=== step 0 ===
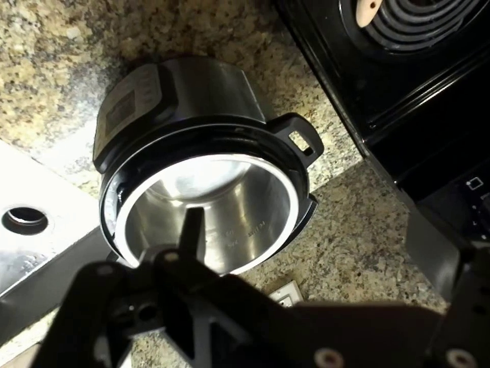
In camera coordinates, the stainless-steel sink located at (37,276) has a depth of 890mm.
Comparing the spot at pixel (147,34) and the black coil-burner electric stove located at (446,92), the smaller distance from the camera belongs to the spot at pixel (147,34).
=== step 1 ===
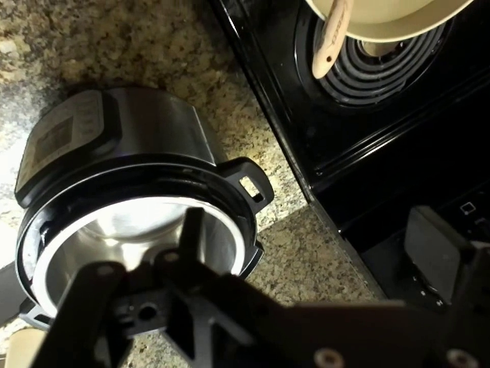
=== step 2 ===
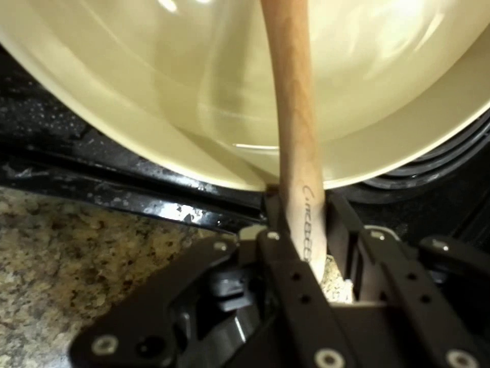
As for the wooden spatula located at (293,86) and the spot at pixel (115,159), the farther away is the spot at pixel (115,159).
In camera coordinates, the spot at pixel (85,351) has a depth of 78mm.
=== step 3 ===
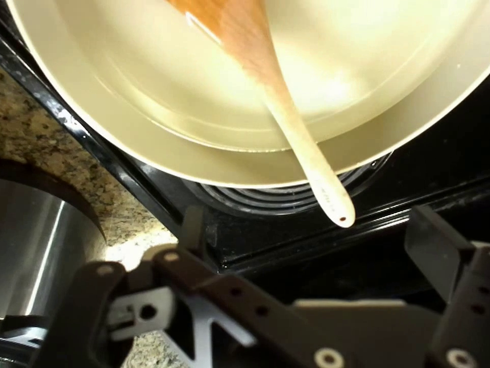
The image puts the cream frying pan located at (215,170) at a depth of 292mm.
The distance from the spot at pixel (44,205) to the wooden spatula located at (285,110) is 274mm.
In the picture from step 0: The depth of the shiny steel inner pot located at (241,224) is 490mm.
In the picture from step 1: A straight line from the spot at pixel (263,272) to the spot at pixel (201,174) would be 361mm long.
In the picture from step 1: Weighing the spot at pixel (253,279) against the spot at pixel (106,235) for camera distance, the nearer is the spot at pixel (106,235).
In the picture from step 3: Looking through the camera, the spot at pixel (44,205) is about 373mm away.
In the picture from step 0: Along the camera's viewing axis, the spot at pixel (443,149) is 518mm out.
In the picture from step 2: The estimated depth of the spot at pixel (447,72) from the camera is 216mm.
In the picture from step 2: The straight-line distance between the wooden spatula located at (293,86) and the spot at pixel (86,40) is 81mm.
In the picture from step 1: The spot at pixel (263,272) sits 653mm from the camera.
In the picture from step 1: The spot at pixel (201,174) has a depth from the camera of 338mm.
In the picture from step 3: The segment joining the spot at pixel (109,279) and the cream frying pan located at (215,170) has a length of 194mm.
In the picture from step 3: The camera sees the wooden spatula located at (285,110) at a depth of 237mm.
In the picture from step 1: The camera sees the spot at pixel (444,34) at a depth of 501mm.
